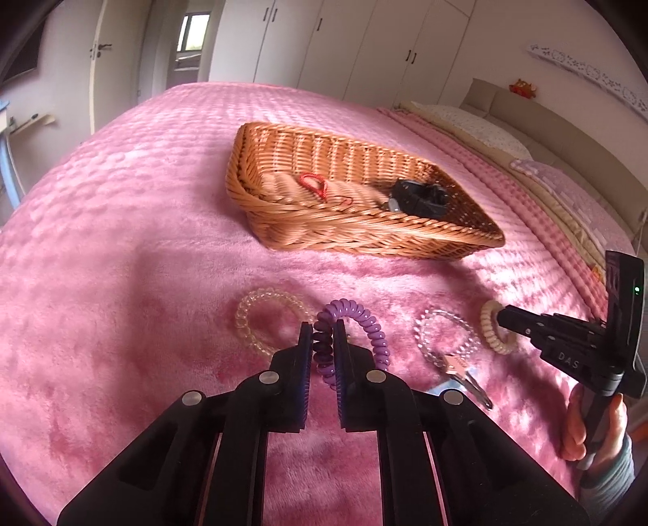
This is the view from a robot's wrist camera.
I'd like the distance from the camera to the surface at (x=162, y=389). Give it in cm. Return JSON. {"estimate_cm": 10.0}
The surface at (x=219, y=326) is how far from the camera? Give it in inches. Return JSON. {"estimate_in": 5.5}
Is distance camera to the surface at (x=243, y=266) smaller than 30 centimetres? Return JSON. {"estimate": true}
